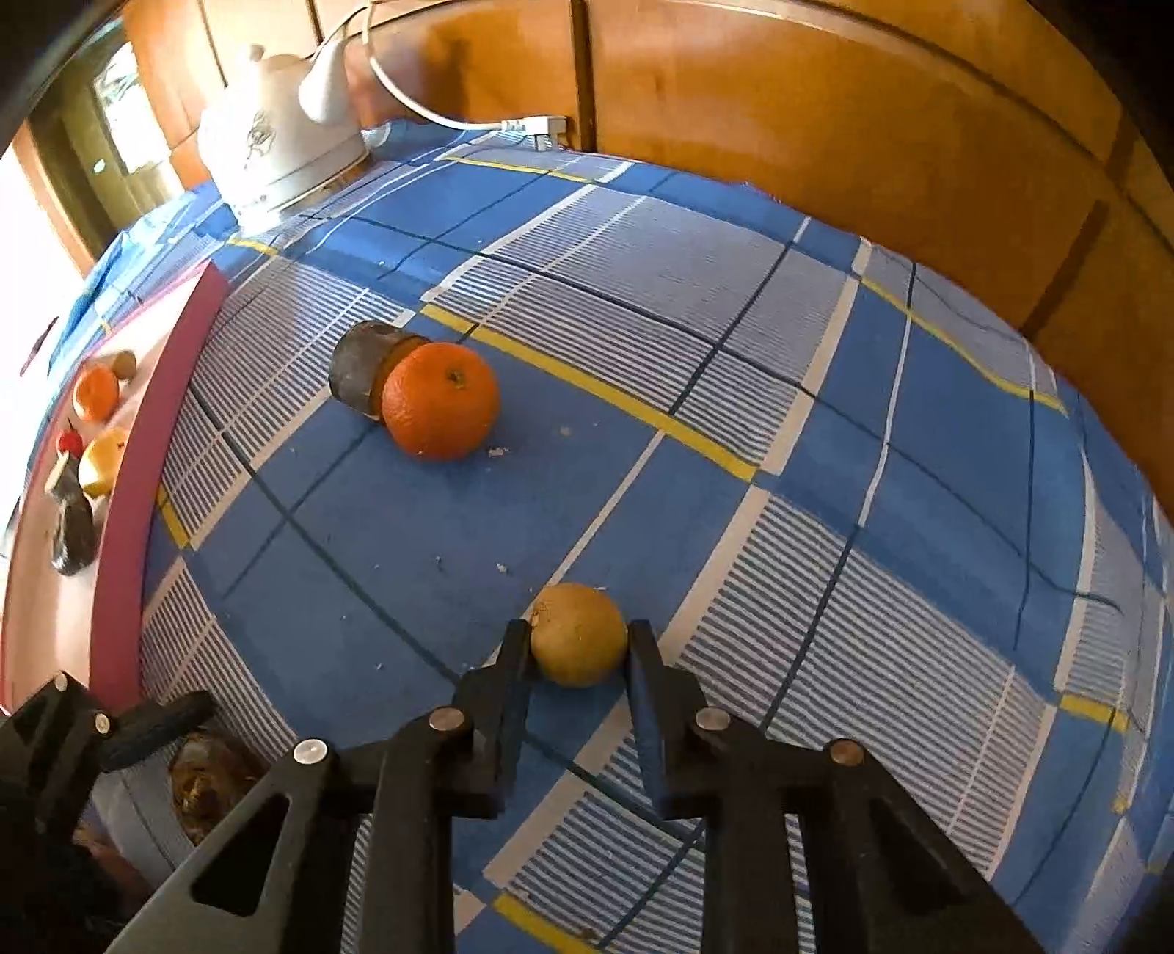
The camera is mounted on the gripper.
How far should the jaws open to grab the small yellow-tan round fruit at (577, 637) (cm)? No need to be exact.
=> 2
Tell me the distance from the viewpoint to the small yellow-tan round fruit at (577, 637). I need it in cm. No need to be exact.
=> 10
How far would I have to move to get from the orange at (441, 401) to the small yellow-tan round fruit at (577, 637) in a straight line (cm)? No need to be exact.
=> 8
